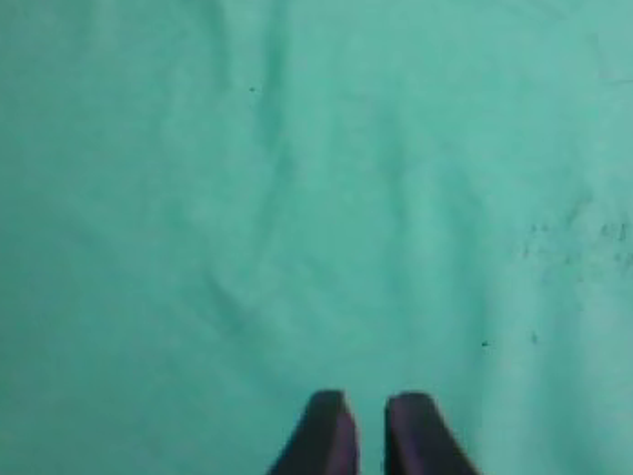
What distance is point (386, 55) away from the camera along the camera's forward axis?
0.43 m

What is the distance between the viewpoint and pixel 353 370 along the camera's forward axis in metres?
0.35

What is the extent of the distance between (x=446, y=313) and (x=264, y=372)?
0.08 m

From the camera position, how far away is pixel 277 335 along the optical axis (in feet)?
1.19

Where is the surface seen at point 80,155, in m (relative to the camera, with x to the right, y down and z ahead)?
(-0.109, -0.038, 0.422)

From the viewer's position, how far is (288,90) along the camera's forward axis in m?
0.42

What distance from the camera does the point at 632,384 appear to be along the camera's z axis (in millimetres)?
333

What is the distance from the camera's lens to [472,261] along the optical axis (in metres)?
0.37

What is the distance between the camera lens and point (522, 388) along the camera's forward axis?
13.32 inches

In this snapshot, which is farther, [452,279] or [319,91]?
[319,91]

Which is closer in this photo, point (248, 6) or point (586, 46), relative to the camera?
point (586, 46)

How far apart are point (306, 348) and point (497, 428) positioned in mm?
81

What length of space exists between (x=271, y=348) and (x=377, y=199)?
0.08 m

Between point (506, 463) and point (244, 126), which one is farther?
point (244, 126)

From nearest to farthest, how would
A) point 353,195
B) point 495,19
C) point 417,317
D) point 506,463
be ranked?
point 506,463, point 417,317, point 353,195, point 495,19

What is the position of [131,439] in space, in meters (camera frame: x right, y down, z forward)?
(-0.070, 0.077, 0.352)

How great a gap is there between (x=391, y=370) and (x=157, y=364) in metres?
0.09

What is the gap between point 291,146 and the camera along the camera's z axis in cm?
40.8

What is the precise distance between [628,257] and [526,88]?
3.76 inches

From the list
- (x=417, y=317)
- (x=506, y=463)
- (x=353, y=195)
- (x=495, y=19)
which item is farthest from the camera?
(x=495, y=19)

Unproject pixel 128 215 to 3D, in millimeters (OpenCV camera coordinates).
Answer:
(-83, -10, 402)

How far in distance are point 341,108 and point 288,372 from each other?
0.13 metres

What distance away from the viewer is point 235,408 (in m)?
0.35
